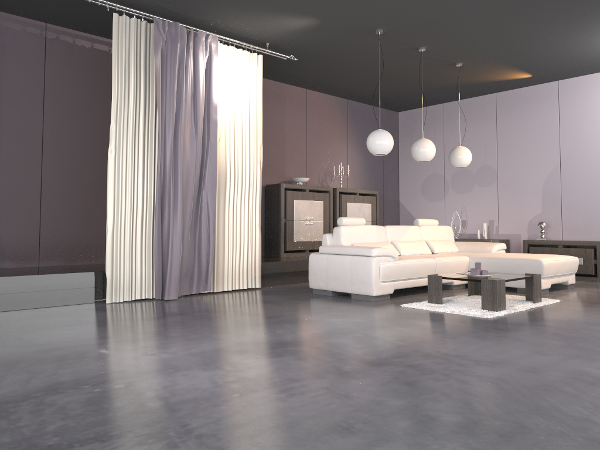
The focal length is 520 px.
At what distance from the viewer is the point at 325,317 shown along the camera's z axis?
13.8 feet

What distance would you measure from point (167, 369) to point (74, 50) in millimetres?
4618

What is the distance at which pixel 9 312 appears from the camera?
175 inches

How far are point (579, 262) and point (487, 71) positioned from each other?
9.85 ft

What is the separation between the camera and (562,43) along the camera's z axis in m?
6.36

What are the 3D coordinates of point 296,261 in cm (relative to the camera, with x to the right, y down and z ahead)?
(-4, 82, 684)

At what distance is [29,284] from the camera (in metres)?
4.64

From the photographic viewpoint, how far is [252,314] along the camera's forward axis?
4.35 metres

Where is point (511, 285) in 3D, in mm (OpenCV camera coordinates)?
(2422, 980, 5934)

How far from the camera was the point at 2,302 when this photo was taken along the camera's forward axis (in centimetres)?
449

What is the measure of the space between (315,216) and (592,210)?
4035mm

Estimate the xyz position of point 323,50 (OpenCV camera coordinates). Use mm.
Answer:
(297, -1906, 6652)

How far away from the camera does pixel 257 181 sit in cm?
627

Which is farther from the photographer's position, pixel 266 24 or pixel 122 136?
pixel 266 24

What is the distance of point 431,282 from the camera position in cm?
495

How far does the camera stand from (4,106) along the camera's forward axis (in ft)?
17.9

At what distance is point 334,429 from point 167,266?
3.61 meters

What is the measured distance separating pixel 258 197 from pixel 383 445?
466 centimetres

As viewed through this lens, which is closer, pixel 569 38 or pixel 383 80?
pixel 569 38

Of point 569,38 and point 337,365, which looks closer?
point 337,365

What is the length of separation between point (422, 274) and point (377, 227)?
86 centimetres

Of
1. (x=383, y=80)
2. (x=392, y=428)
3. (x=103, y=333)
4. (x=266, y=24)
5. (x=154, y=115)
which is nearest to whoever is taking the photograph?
(x=392, y=428)

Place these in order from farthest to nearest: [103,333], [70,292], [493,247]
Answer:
[493,247] → [70,292] → [103,333]
